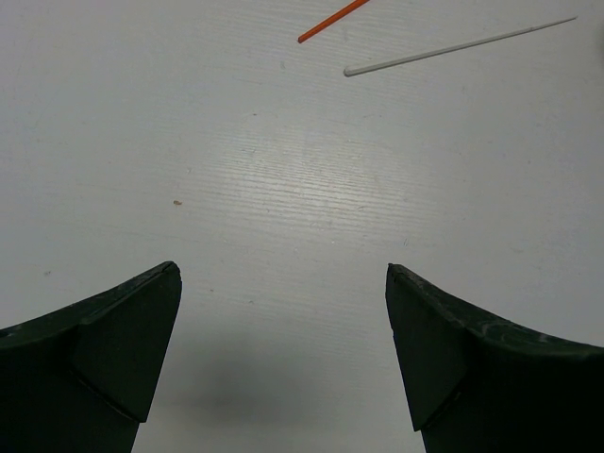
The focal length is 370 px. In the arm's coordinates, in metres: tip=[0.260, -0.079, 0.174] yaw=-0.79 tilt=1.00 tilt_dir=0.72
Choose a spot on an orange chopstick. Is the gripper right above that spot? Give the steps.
Orange chopstick: at (309, 35)
Spot straight below the gripper: (270, 272)
Gap right in the image ≈ 0.032 m
Gap up in the image ≈ 0.209 m
Image right, in the arm's axes = (cos(yaw), sin(yaw)) = (cos(-0.79), sin(-0.79)) = (0.704, -0.710)
Image up, in the arm's axes = (-sin(yaw), cos(yaw)) = (0.710, 0.704)
Move = gap right × image right + gap up × image up = 0.032 × (0.704, -0.710) + 0.209 × (0.710, 0.704) = (0.171, 0.124) m
New position = tip + move = (0.260, -0.079) + (0.171, 0.124) = (0.431, 0.045) m
Distance to move = √(0.171² + 0.124²) = 0.211 m
Lined up (within 0.02 m)? 0.211 ≥ 0.02, so no
